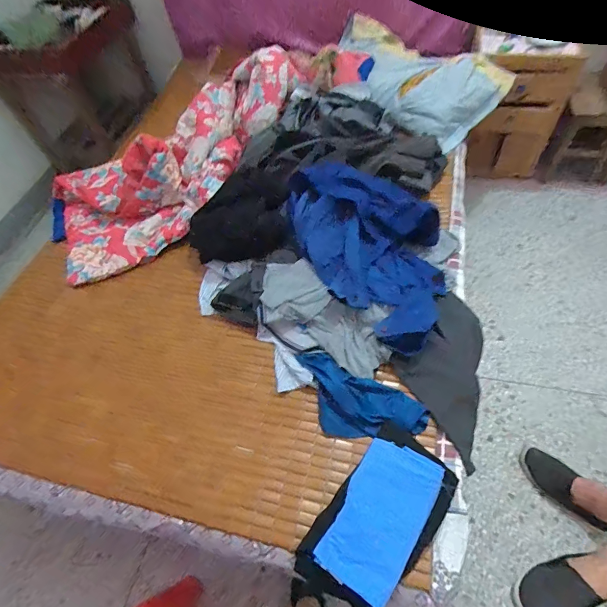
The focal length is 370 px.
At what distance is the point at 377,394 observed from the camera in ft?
2.64

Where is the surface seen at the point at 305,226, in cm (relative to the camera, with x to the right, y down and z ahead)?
(0.6, -21.0, 101.5)

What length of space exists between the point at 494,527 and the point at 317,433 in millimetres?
661

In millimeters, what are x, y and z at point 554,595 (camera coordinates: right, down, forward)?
(499, 580, 741)

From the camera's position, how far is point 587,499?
38.98 inches

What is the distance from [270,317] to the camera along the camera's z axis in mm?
930

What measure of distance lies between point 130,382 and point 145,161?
69.9cm

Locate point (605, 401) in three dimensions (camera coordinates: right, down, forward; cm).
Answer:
(98.3, 31.8, 121.4)

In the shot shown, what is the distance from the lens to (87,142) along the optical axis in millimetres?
2428

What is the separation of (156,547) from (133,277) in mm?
807

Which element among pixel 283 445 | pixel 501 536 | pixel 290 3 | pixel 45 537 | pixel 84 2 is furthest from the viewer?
pixel 84 2

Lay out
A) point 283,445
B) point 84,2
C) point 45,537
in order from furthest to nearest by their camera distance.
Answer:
point 84,2, point 45,537, point 283,445

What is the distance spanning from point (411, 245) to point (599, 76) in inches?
50.33

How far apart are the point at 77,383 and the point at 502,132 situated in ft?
6.27

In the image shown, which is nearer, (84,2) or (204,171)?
(204,171)

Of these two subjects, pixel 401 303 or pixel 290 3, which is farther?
pixel 290 3

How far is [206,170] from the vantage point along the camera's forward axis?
1204mm

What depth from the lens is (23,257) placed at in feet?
7.56

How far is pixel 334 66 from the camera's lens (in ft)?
4.50

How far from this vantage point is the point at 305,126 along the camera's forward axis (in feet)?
4.11

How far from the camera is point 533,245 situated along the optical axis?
5.338 feet

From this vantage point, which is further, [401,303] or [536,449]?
[536,449]

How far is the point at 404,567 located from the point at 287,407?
368mm
